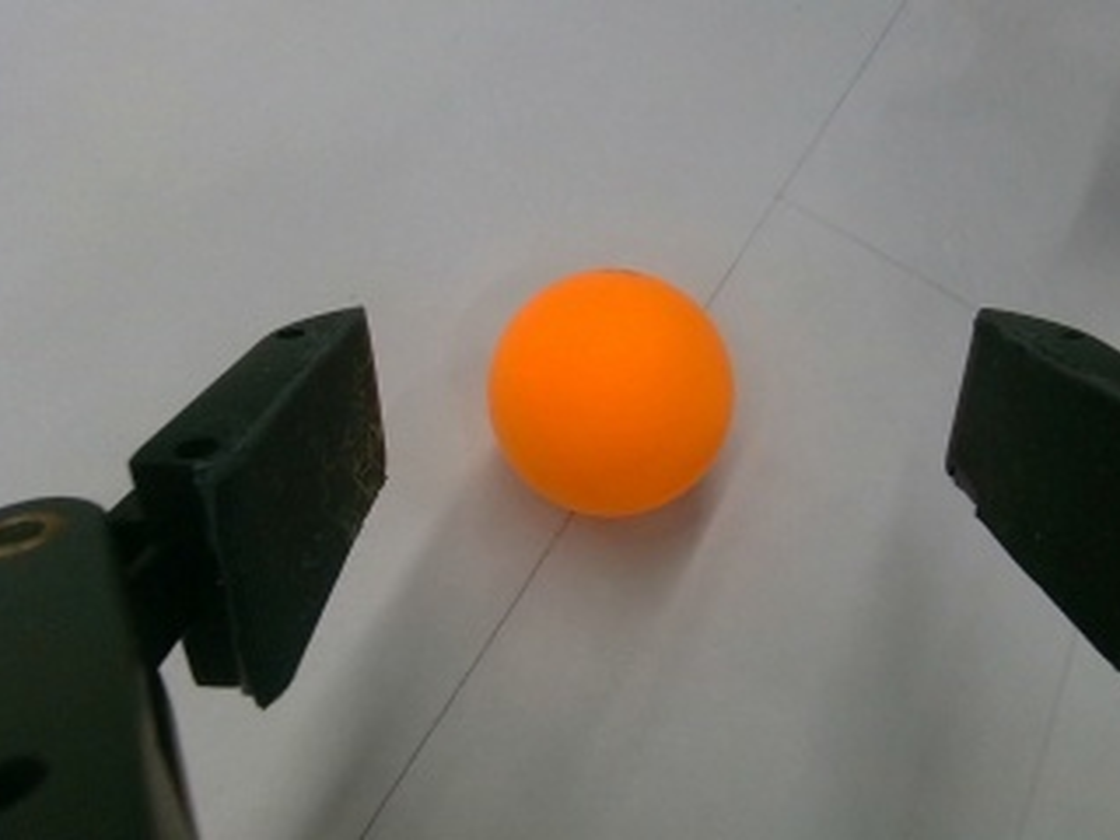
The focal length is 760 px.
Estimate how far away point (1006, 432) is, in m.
0.095
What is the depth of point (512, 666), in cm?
12.4
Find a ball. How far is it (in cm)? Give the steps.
Location: (610, 393)
Edges: (488, 393), (733, 393)
Size in pixels = 733 − 488 = 245 px
Actual size ≈ 3.7 cm
Depth = focal length × actual size ÷ size in pixels = 760 × 3.7 ÷ 245 = 11.5 cm
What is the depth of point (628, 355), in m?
0.108
